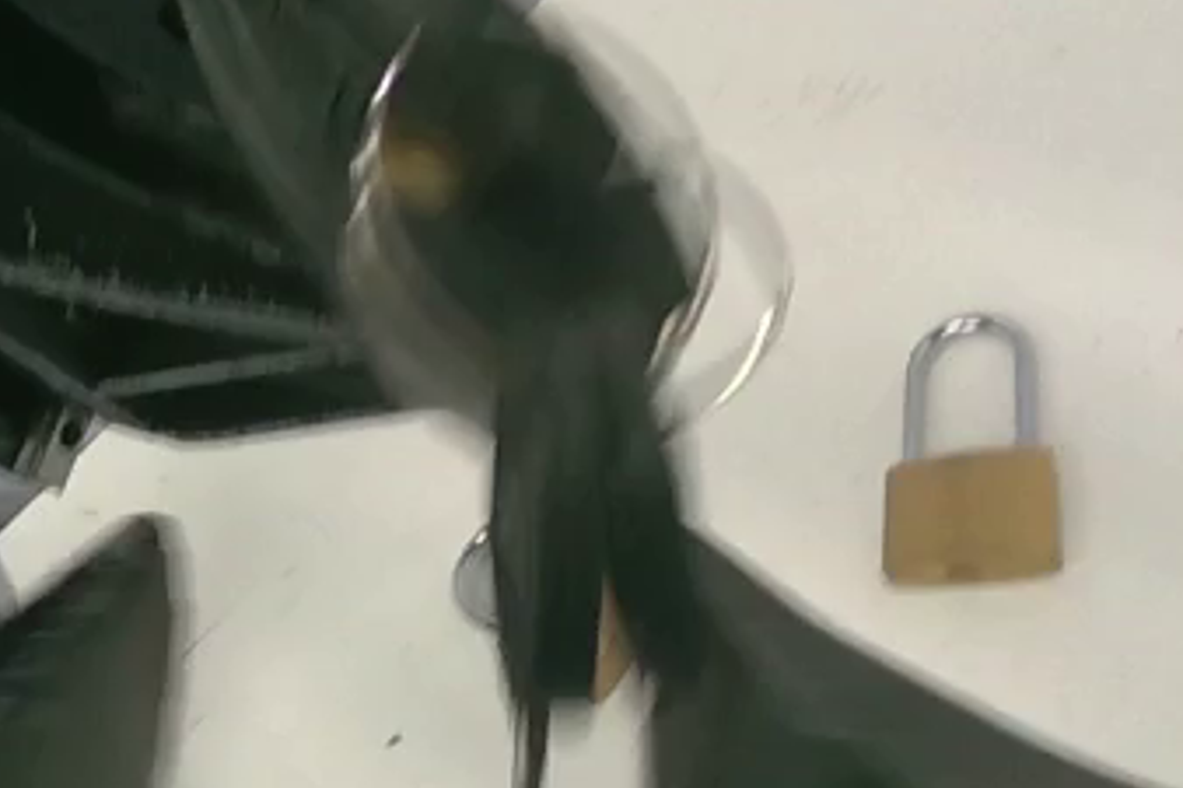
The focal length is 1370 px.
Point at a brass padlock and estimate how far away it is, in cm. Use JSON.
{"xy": [974, 513], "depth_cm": 46.3}
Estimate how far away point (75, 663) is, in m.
0.103
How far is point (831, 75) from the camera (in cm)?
67.1
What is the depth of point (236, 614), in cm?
65.6
